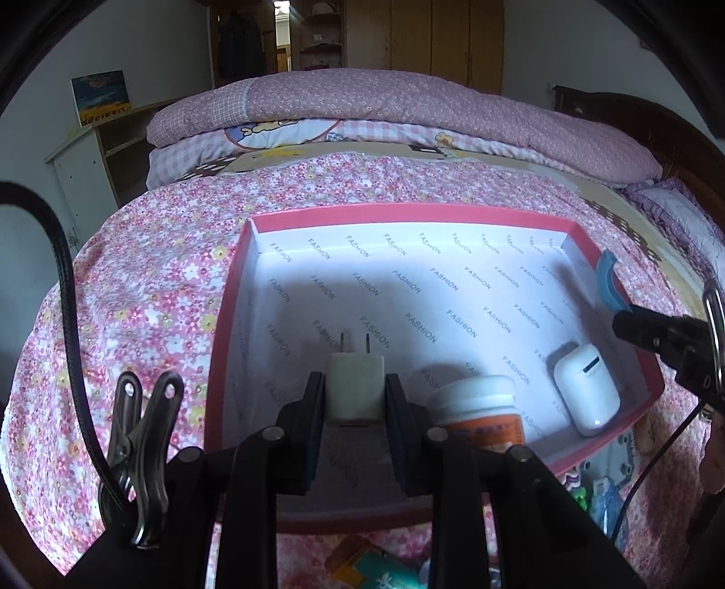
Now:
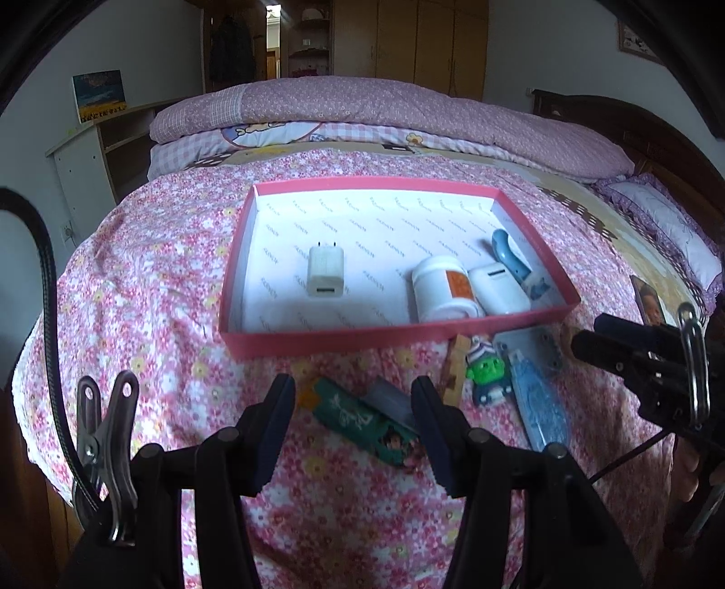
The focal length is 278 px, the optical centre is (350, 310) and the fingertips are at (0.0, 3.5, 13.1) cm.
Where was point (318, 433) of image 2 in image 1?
out of view
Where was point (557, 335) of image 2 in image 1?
[632, 427]
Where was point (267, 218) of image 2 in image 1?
[273, 266]
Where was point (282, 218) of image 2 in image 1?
[294, 266]
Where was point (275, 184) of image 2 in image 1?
[281, 215]
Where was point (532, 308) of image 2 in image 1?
[619, 409]
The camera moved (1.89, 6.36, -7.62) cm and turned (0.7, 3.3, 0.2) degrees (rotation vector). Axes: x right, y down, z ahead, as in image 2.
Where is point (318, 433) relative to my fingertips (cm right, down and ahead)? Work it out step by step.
In image 1: out of view, so can't triangulate
Estimated depth ≈ 14.7 cm
Right of the camera ≈ -1.9 cm
Down from the camera ≈ 7.0 cm
From the fingertips = (right, down, depth) - fingertips = (-1.9, 7.0, 14.7) - (0.0, 3.5, 13.1) = (-1.9, 3.5, 1.6) cm
Is that point where the fingertips would close? no
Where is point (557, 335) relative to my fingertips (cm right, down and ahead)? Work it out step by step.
In image 1: (632, 427)
Lens distortion: too large to triangulate
Estimated depth ≈ 19.6 cm
Right of the camera ≈ 18.3 cm
Down from the camera ≈ 2.2 cm
From the fingertips = (right, down, depth) - fingertips = (18.3, 2.2, 19.6) - (0.0, 3.5, 13.1) = (18.3, -1.3, 6.5) cm
Is that point where the fingertips would close? no
